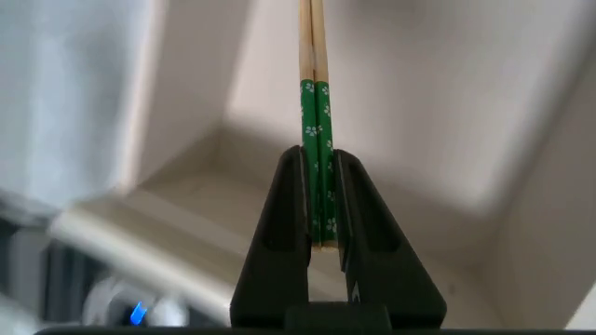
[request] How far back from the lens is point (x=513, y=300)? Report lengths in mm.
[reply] 244 millimeters
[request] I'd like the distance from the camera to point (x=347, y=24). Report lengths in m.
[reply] 0.30 meters
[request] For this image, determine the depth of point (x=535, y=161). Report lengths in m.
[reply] 0.27 meters
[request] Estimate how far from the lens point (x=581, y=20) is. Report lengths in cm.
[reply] 25 centimeters
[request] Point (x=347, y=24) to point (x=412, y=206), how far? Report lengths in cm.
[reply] 20 centimeters
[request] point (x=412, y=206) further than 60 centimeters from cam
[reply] no
